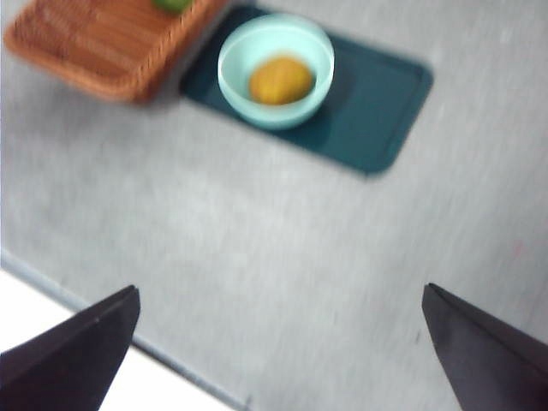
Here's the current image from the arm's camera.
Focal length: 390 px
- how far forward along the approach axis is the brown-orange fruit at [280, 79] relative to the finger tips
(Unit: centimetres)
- Roughly 31.3 centimetres.
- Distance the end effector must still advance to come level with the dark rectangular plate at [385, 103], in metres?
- Roughly 0.344 metres.
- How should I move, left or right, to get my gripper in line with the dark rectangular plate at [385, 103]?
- Right.
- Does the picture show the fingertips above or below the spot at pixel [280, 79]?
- Below.
